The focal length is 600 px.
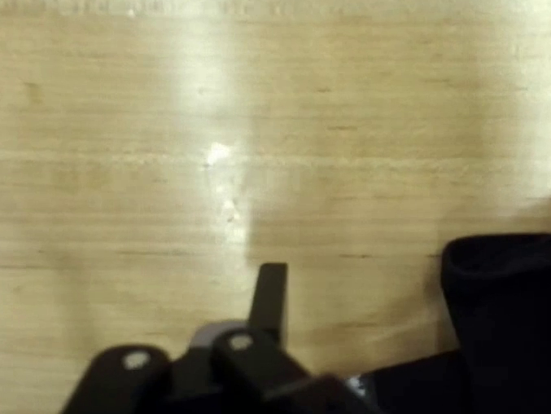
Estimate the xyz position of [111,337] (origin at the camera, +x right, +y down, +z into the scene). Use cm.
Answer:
(-5.4, 4.4, 20.3)

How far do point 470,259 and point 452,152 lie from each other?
0.111 feet

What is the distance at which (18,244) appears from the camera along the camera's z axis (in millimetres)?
203

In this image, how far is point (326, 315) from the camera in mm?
193

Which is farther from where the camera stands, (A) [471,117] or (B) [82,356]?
(B) [82,356]

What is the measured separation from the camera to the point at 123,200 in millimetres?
196

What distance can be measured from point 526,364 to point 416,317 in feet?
0.118

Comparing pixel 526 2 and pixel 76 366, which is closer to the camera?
pixel 526 2

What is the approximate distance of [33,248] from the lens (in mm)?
202

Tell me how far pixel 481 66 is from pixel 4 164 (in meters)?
0.152

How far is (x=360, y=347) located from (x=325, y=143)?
0.067 m

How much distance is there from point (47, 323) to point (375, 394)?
11.1 cm

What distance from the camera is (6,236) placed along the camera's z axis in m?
0.203

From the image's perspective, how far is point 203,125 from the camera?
0.189m

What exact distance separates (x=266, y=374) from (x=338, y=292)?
0.089m

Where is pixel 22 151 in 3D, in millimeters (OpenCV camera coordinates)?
(-80, -17, 198)

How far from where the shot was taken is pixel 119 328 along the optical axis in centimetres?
20.2

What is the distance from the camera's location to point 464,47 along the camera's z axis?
0.176 metres

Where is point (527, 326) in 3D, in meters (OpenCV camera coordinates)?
(0.077, 0.036, 0.175)

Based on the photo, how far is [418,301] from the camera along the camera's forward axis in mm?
188
